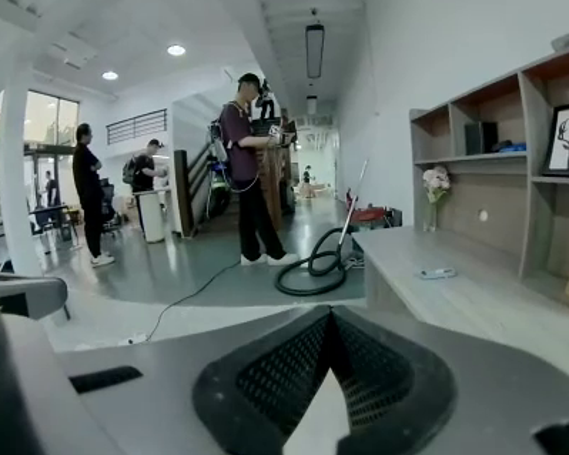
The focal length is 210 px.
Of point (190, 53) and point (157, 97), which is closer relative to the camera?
point (190, 53)

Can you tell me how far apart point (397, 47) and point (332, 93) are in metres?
3.00

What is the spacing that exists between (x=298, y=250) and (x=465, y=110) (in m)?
1.84

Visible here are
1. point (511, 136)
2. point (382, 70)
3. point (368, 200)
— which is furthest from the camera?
point (368, 200)

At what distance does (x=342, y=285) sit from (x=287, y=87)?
3.56 meters

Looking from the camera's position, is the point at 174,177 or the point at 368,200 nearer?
the point at 368,200

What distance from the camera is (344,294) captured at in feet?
4.25

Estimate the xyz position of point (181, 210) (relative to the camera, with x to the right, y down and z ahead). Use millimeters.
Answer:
(-1557, -233, 3216)

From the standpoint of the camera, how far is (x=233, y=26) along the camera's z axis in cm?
215.3

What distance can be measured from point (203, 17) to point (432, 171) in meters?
3.09

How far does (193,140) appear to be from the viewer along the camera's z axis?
11.093 ft

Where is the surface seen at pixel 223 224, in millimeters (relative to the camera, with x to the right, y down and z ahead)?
(-1027, -39, 3646)

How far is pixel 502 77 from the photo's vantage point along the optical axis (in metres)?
0.29

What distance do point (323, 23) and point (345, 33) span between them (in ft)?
1.18

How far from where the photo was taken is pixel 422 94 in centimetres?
91.5

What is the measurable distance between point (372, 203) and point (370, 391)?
7.957 feet

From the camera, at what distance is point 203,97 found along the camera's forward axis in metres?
3.46

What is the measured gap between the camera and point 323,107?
3534 millimetres

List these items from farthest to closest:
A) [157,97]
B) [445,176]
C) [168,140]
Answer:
[157,97]
[168,140]
[445,176]

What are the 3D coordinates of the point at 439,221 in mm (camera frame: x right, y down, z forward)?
(775, -13, 906)

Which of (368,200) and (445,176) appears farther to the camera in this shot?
(368,200)

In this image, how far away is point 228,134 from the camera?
1.66 metres

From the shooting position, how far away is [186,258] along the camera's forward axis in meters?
2.37
